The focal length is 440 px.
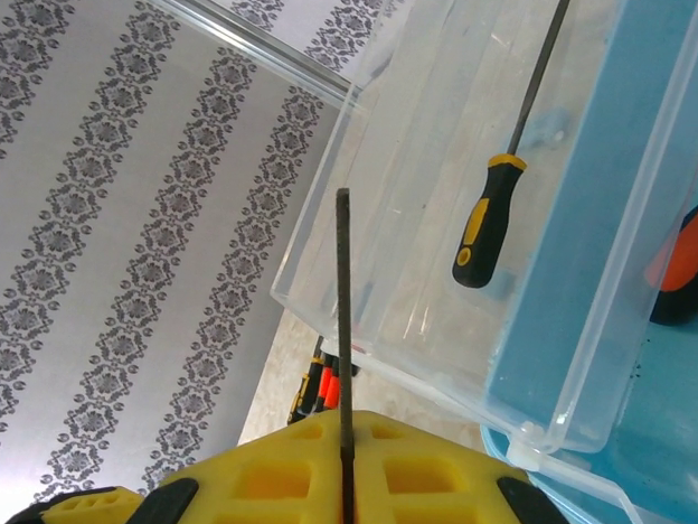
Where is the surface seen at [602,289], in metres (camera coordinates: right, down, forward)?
(0.067, 0.007, 0.116)

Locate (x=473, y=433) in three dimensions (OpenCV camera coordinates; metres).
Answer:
(0.076, 0.105, 0.267)

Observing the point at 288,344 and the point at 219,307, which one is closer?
the point at 288,344

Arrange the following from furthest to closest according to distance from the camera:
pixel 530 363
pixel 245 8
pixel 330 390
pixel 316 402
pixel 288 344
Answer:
pixel 245 8
pixel 288 344
pixel 316 402
pixel 330 390
pixel 530 363

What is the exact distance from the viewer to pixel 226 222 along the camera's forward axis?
735mm

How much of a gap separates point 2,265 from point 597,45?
0.735 meters

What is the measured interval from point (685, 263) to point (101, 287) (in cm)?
70.2

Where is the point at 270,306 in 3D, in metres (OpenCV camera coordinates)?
(-0.136, 0.076, 0.760)

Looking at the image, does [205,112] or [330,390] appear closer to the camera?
[330,390]

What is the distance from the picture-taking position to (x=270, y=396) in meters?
0.605

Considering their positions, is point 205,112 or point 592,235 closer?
point 592,235

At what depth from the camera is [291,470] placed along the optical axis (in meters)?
0.070

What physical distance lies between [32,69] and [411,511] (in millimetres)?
795

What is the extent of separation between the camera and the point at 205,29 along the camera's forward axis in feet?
2.367

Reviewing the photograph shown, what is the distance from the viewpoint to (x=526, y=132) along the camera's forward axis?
32.0 centimetres

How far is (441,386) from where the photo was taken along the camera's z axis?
165mm

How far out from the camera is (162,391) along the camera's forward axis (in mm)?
687

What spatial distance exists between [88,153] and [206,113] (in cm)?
19.0

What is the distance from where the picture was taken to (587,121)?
0.177m

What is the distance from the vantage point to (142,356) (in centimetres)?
67.6

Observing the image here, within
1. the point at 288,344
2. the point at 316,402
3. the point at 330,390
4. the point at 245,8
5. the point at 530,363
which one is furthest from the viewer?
the point at 245,8

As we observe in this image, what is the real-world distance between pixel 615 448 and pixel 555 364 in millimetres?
55
